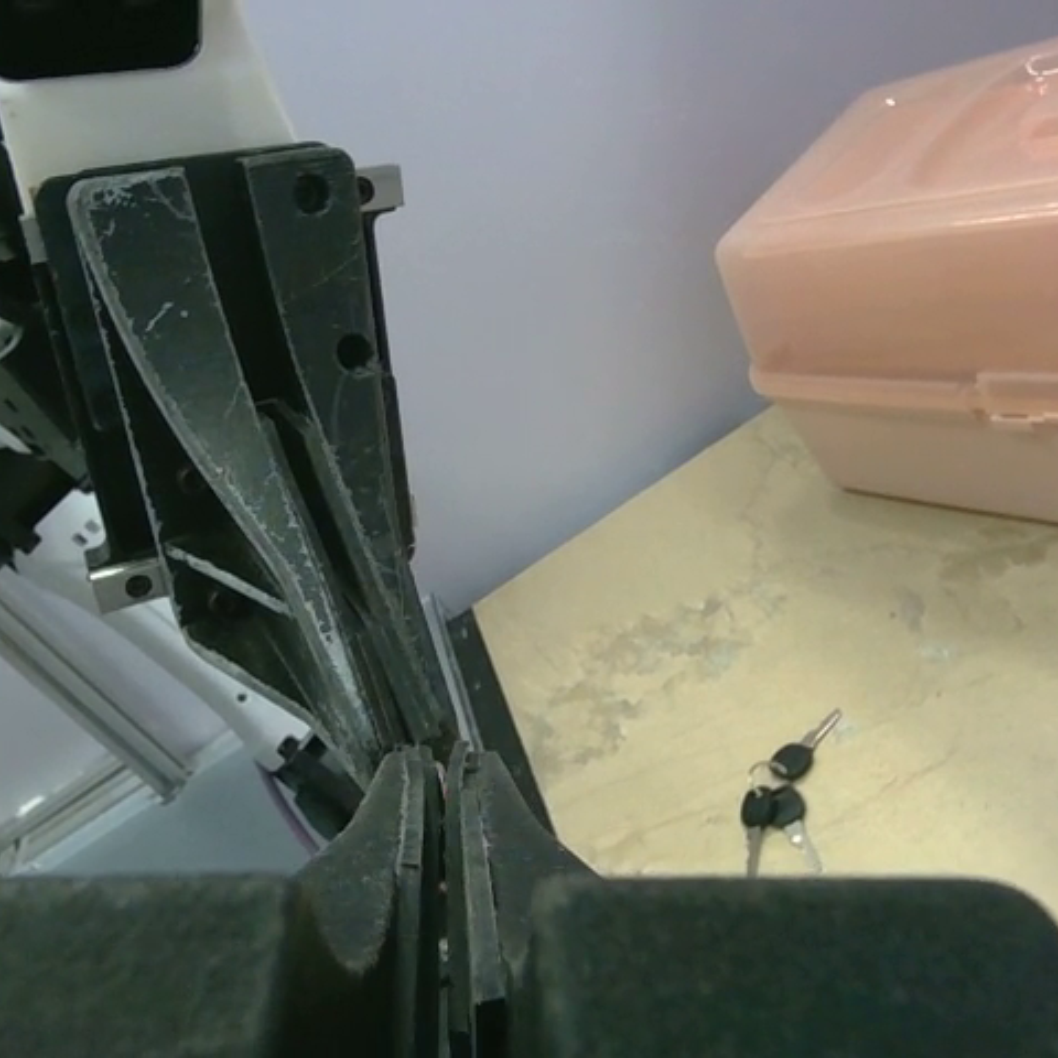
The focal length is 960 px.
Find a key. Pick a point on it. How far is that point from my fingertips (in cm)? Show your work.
Where the fingertips would meet: at (447, 712), depth ≈ 14.8 cm
Key: at (790, 765), depth ≈ 54.0 cm
Ahead = object depth − fingertip depth = 54.0 − 14.8 = 39.2 cm
Right of the fingertips ≈ 18.8 cm
Down from the fingertips ≈ 10.0 cm
Straight-line distance = √(ahead² + right² + down²) = √(39.2² + 18.8² + 10.0²) = 44.6 cm
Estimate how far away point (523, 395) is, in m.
0.817
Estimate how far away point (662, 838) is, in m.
0.560
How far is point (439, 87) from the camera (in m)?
0.699
